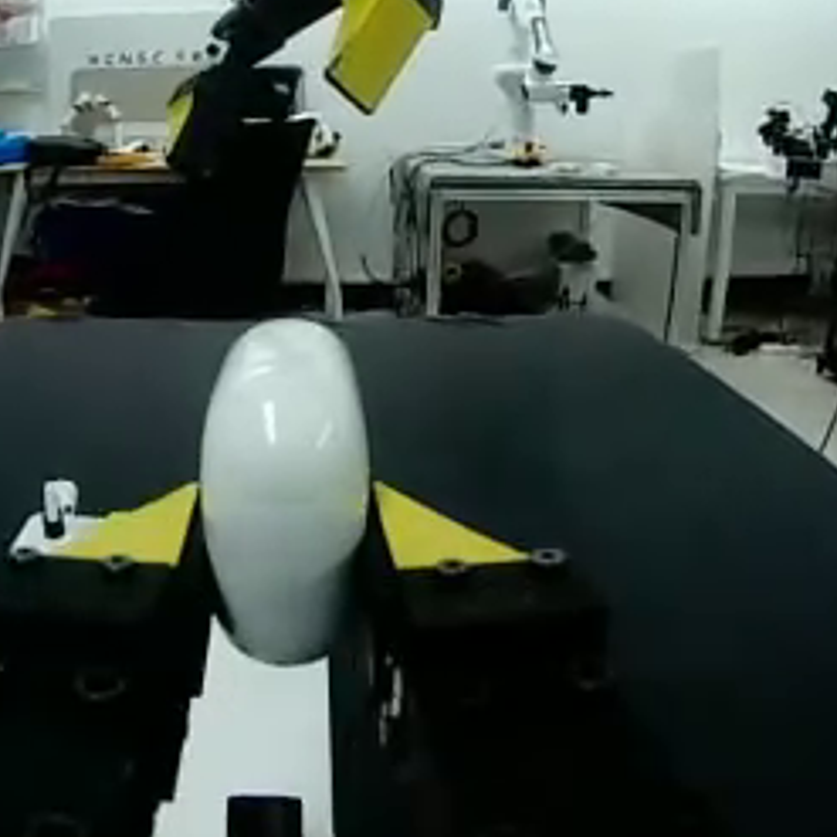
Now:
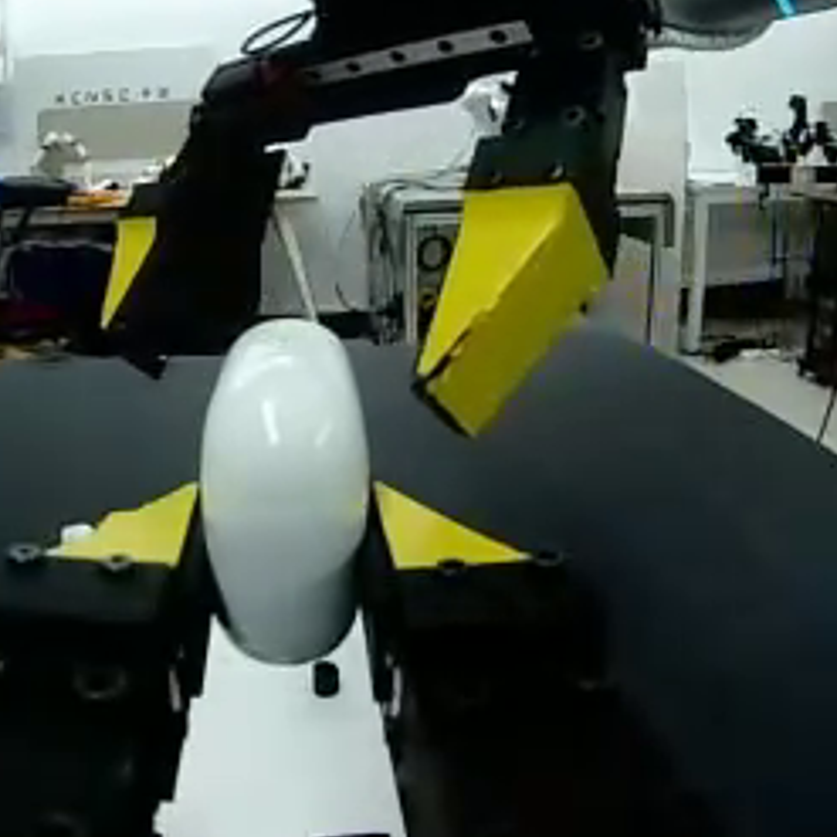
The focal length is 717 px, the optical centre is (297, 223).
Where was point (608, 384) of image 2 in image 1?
[606, 371]
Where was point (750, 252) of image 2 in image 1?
[775, 246]
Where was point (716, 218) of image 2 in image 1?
[743, 209]
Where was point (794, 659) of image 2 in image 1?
[751, 668]
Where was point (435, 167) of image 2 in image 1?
[465, 142]
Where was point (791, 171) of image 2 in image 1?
[821, 166]
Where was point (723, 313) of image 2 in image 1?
[745, 305]
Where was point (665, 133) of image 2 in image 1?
[697, 121]
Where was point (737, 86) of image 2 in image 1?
[772, 77]
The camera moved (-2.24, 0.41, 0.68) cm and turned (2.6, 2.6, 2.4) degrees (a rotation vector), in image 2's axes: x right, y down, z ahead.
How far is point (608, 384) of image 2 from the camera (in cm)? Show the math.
Same point in image 1: (606, 371)
Lens distortion: too large to triangulate
Depth by eye ≈ 57.6 cm
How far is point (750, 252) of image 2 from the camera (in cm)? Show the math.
Same point in image 1: (775, 246)
Lens distortion: too large to triangulate
Depth by eye ≈ 316.2 cm
